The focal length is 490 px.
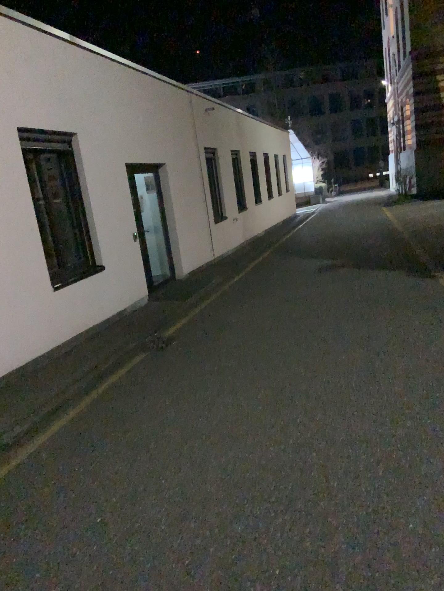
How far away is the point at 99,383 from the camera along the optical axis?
4.52 meters

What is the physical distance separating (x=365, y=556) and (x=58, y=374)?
12.0 ft

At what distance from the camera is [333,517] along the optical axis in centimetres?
223

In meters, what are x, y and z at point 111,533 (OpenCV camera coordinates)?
(-0.53, 1.19, 2.37)

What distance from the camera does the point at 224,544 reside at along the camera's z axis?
2162mm

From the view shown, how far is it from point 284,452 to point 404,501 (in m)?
0.75

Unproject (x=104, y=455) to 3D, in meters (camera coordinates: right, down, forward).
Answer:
(-0.76, 1.08, 3.17)

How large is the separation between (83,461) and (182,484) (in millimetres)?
811

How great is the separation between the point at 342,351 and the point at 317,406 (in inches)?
44.5

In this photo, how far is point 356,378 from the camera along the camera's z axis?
146 inches

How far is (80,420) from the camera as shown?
12.3ft

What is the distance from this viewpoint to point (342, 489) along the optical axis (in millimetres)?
2416

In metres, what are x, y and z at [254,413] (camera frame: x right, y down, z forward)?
(0.23, 0.87, 3.42)

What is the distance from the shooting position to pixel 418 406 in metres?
3.13

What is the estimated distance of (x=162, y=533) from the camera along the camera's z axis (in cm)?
231

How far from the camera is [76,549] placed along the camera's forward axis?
7.55 ft
